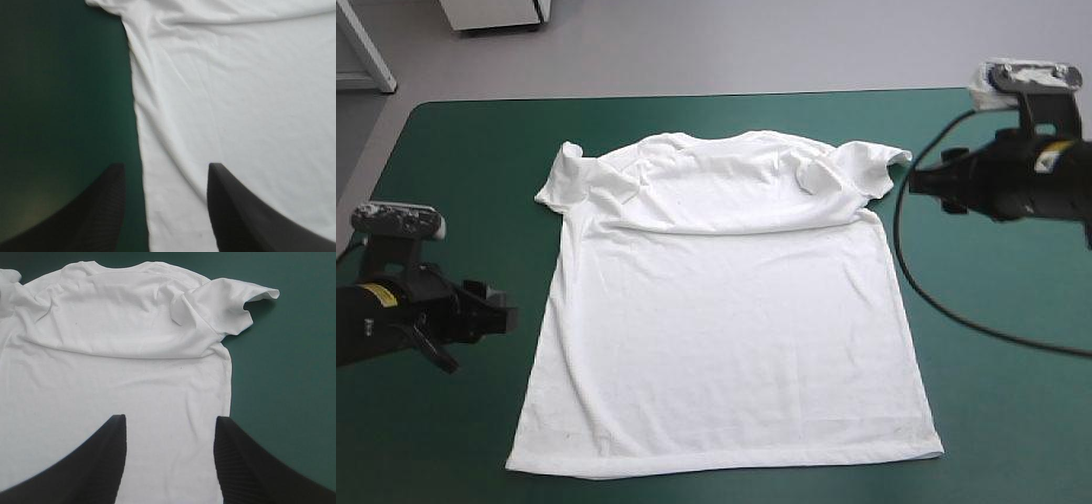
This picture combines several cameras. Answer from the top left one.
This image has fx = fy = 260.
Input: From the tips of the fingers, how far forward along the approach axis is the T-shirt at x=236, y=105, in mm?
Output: 254 millimeters
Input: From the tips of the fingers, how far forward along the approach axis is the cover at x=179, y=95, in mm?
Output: 250 millimeters
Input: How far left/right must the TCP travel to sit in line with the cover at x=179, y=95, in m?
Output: right: 0.019 meters
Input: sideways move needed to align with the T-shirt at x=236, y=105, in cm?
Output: right: 10.3 centimeters
